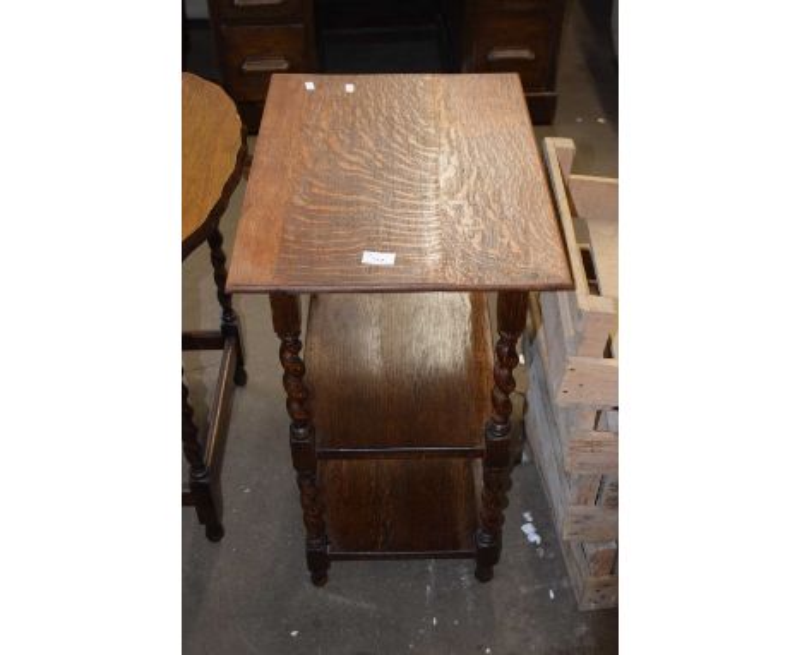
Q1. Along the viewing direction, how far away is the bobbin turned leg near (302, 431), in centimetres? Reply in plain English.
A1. From the lens, the bobbin turned leg near (302, 431) is about 189.4 centimetres away.

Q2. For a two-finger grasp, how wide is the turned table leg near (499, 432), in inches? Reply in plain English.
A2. The estimated width of the turned table leg near (499, 432) is 1.5 inches.

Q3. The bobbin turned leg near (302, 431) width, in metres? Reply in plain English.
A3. A gripper closing on the bobbin turned leg near (302, 431) needs an opening of about 0.032 metres.

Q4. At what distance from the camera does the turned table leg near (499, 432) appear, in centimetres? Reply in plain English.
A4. Relative to the camera, the turned table leg near (499, 432) sits at a depth of 190.6 centimetres.

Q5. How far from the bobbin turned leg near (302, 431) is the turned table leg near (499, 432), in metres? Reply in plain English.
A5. Between the turned table leg near (499, 432) and the bobbin turned leg near (302, 431), the distance is 0.307 metres.

